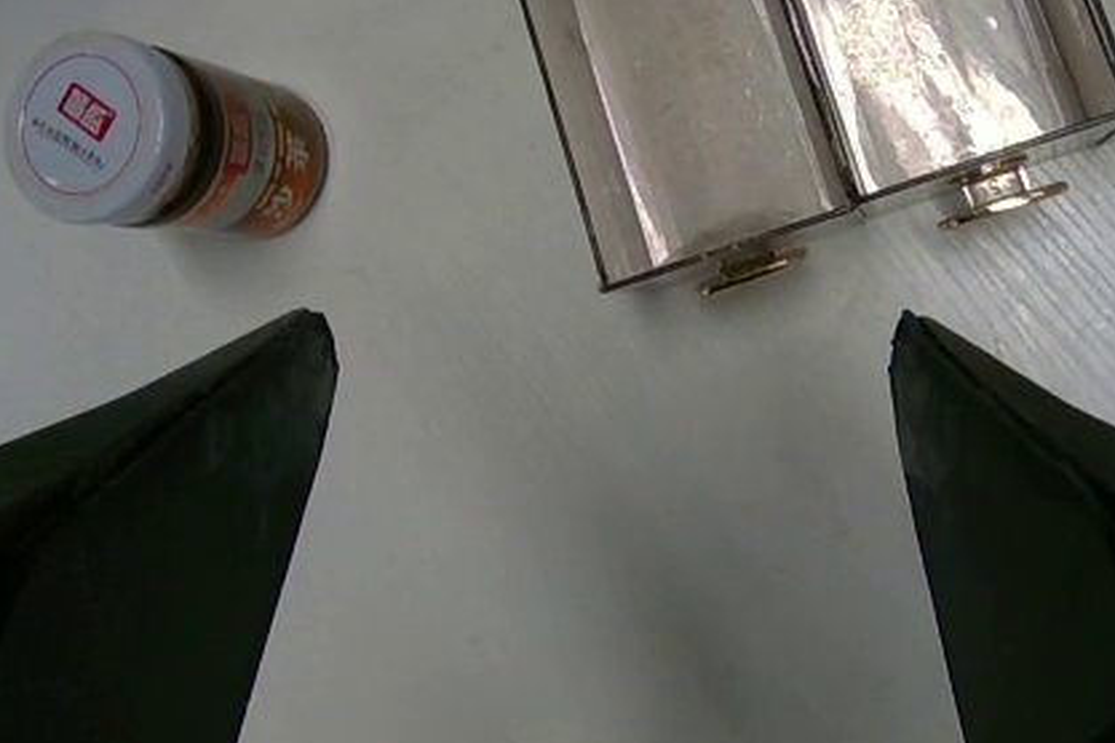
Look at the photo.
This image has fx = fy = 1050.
open gripper how much for the white red-labelled lid at (x=100, y=126), in m?

0.062

I want to know how far the white red-labelled lid at (x=100, y=126) is from the camera. Report lengths in m.

0.322

